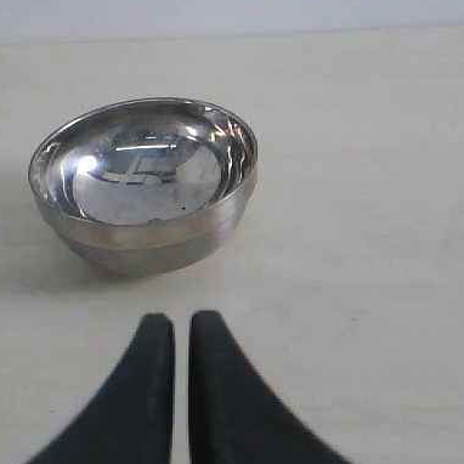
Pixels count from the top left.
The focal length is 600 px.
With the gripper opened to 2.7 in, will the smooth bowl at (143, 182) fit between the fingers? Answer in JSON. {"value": false}
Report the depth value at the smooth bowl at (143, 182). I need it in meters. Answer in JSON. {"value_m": 0.397}
